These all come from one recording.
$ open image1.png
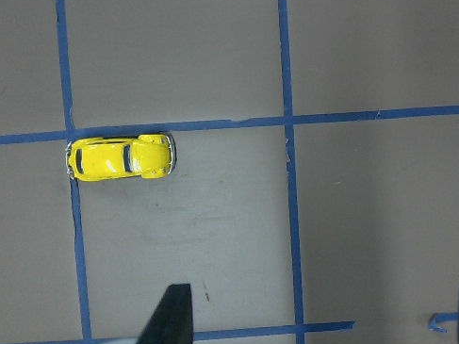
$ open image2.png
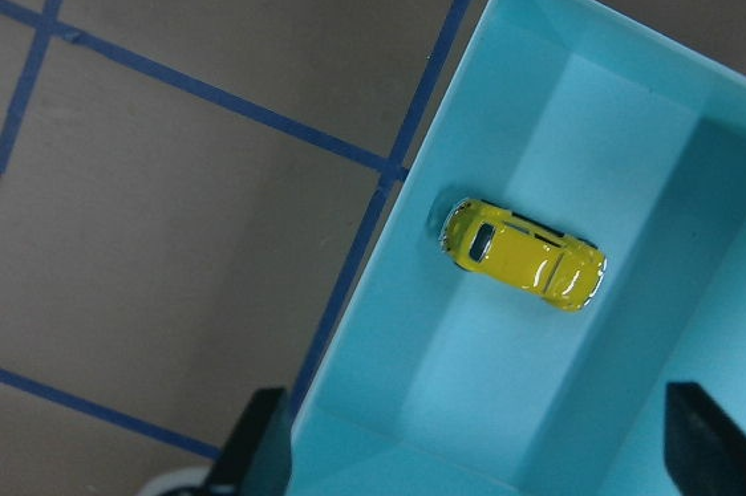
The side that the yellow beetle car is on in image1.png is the left.
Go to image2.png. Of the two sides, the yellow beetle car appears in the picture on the right.
